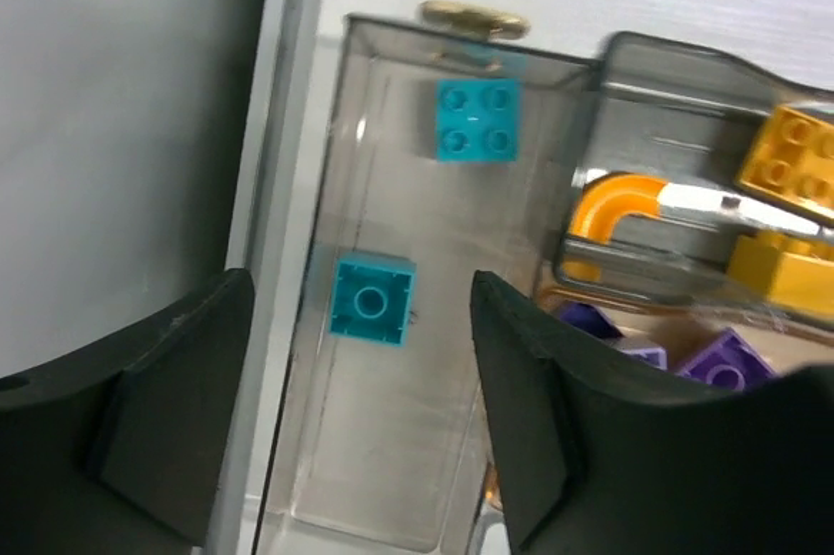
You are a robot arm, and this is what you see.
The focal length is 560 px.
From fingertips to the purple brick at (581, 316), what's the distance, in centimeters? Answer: approx 12 cm
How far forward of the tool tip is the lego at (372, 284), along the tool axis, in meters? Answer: That'd be 0.04 m.
